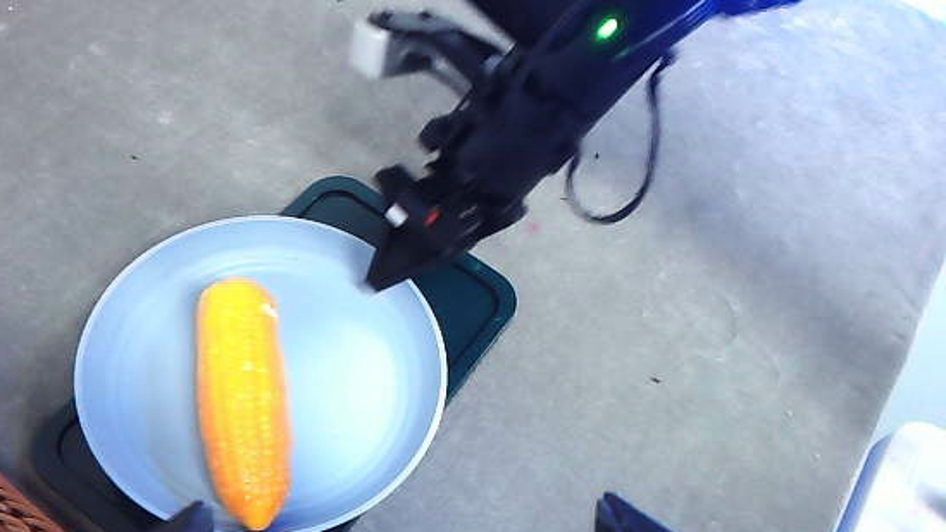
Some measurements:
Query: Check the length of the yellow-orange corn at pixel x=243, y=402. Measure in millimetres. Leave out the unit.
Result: 145
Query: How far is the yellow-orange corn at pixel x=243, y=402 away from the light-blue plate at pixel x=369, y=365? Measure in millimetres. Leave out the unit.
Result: 88
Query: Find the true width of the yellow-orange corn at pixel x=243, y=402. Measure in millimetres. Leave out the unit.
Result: 48
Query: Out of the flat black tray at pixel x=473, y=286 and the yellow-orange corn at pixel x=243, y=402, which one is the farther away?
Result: flat black tray
